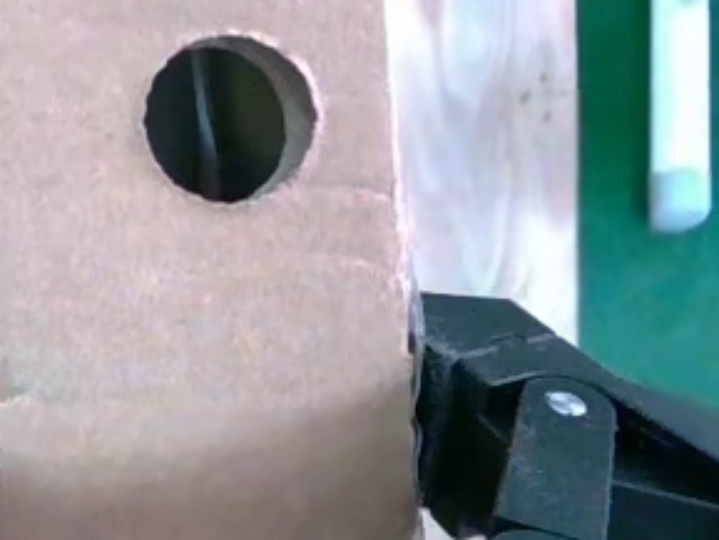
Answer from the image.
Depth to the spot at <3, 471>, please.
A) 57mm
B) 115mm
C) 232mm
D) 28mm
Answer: B
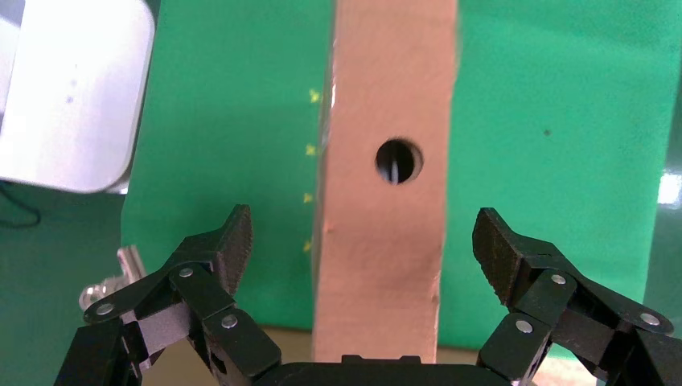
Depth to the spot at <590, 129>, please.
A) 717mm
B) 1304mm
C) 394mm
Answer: C
